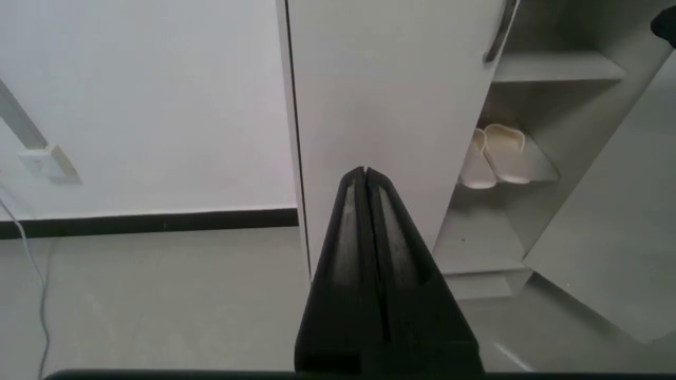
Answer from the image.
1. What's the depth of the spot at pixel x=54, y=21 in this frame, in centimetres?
54.9 centimetres.
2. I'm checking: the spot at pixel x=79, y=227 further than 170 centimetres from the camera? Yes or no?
No.
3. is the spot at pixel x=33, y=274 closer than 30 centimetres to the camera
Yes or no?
No.
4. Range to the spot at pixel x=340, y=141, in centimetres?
43.4 centimetres.
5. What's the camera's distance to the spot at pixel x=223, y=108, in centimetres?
67.8 centimetres.
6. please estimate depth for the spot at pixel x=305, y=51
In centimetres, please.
34.4 centimetres.
